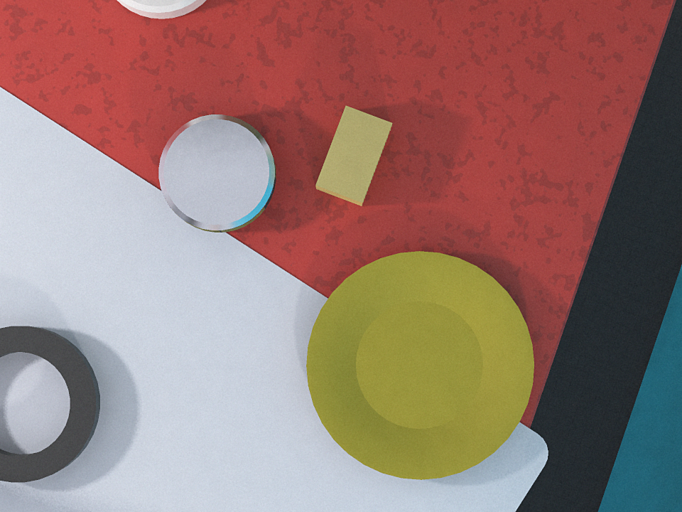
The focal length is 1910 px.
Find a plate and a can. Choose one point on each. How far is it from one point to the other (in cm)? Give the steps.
Plate: at (420, 365), depth ≈ 141.7 cm
Can: at (217, 173), depth ≈ 139.2 cm
Difference in the image plane ≈ 20.5 cm
Depth difference = 141.7 − 139.2 = 2.5 cm
Distance = √(difference in the image plane² + depth difference²) = √(20.5² + 2.5²) = 20.7 cm
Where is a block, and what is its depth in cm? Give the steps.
Location: (353, 156)
Edge pixels: (338, 196), (369, 114)
Size in the image = √((369 − 338)² + (196 − 114)²) = 88 px
Actual size ≈ 6.4 cm
Depth = focal length × actual size ÷ size in the image = 1910 × 6.4 ÷ 88 = 138.9 cm
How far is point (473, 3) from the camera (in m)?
1.43
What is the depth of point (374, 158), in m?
1.39
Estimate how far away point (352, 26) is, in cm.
143.3
